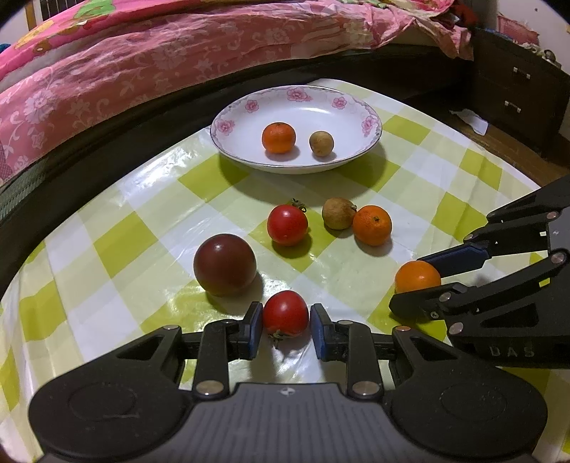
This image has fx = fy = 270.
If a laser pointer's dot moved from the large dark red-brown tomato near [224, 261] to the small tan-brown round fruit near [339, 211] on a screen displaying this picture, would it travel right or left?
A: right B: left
A
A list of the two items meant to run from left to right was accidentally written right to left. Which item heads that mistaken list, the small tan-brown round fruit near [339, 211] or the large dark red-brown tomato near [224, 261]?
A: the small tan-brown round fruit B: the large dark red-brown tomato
A
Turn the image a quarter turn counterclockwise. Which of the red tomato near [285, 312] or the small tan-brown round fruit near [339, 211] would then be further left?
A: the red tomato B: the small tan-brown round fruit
B
